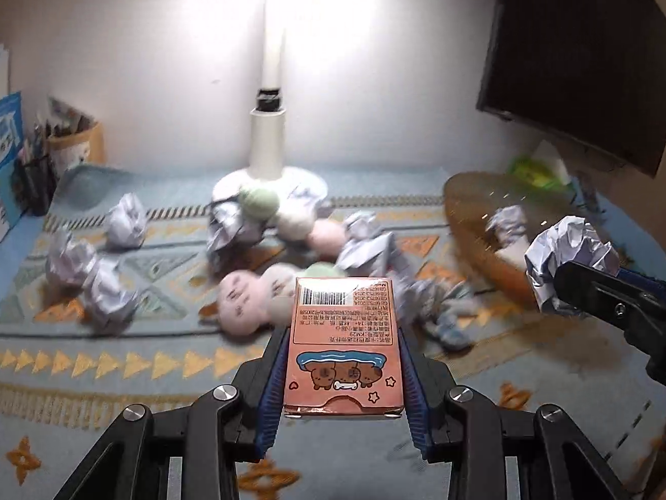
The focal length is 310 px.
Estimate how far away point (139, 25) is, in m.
0.284
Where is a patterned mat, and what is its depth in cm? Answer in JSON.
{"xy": [91, 372], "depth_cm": 17.4}
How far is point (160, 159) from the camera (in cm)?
41.7
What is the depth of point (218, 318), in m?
0.230
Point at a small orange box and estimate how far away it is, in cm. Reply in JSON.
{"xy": [343, 347], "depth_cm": 10.3}
